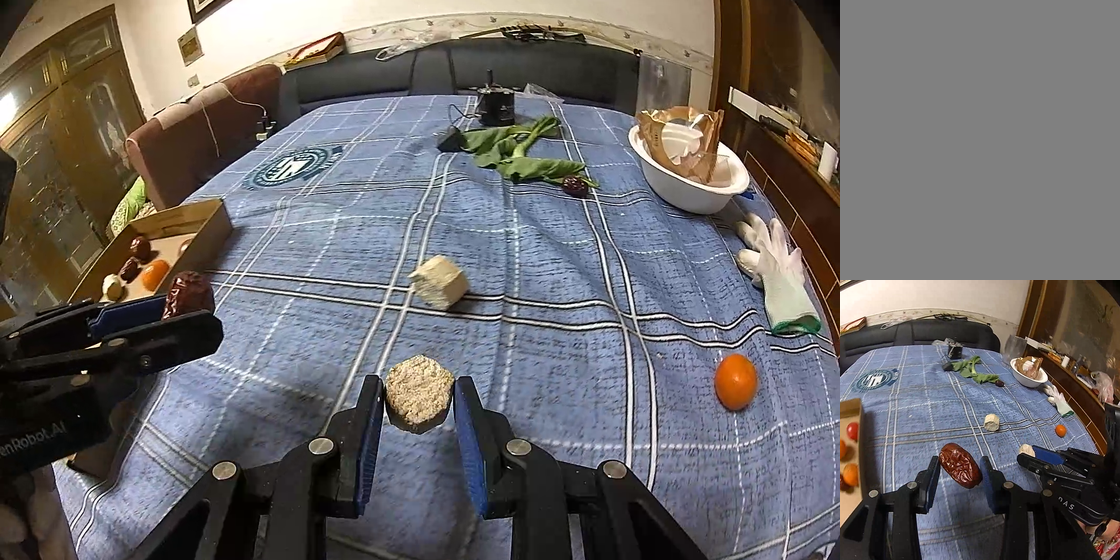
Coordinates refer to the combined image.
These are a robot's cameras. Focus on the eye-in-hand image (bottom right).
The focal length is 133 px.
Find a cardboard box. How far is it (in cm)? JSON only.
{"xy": [859, 430], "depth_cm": 15.7}
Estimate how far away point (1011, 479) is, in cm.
18.4
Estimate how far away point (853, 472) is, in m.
0.125
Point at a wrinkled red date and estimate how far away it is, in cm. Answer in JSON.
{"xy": [959, 467], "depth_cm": 10.4}
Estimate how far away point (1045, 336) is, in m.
0.841
